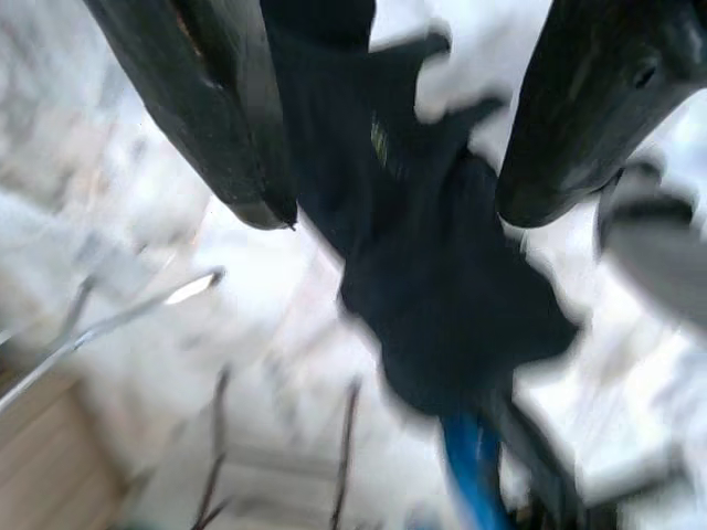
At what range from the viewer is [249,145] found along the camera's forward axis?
2.63 inches

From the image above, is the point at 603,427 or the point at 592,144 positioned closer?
the point at 592,144

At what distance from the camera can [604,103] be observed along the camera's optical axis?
65 mm

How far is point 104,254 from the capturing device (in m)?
1.15

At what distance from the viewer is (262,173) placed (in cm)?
7.3

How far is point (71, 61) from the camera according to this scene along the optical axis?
0.94 metres

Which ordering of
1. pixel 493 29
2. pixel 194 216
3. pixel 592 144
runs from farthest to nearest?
1. pixel 194 216
2. pixel 493 29
3. pixel 592 144

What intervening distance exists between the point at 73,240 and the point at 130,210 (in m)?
0.22

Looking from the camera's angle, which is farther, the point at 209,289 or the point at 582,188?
the point at 209,289

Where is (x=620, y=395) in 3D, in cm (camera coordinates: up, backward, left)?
(-28.5, -103.3, -62.5)

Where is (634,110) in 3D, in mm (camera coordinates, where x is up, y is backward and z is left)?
(24, -65, -41)

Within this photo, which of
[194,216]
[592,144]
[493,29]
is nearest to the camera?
[592,144]

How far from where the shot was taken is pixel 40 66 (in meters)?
0.97

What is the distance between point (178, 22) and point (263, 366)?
46.78 inches

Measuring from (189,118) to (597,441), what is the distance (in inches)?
51.02

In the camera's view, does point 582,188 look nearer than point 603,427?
Yes

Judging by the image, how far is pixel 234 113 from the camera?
0.06 metres

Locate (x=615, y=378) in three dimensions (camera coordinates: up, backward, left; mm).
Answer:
(-239, -1015, -604)

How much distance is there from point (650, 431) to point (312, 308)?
0.86 metres

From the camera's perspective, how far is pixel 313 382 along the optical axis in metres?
1.18

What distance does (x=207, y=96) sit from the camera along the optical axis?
60 millimetres

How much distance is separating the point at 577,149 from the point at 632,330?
105.7 centimetres
